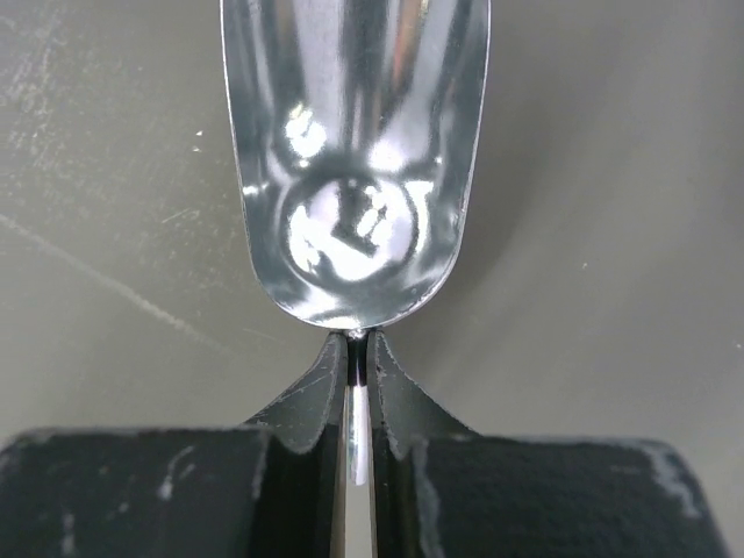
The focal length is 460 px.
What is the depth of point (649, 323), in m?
0.172
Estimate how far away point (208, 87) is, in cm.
14.7
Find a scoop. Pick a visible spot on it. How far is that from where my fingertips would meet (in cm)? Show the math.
Where the fingertips would meet: at (360, 345), depth ≈ 14.9 cm
Scoop: at (355, 95), depth ≈ 11.8 cm
Ahead = object depth − fingertip depth = 11.8 − 14.9 = -3.1 cm
Right of the fingertips ≈ -0.1 cm
Down from the fingertips ≈ -6.9 cm
Total distance = √(ahead² + right² + down²) = √((-3.1)² + (-0.1)² + (-6.9)²) = 7.6 cm
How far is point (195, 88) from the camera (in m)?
0.147
